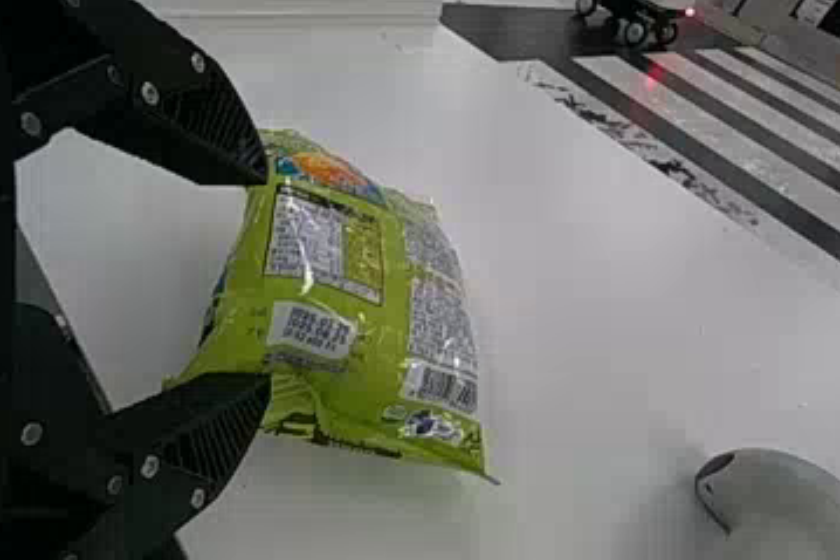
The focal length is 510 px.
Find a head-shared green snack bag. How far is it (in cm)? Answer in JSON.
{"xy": [338, 310], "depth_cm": 22.7}
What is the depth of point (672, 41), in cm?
422.6
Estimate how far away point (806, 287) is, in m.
0.512
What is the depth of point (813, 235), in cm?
241.9
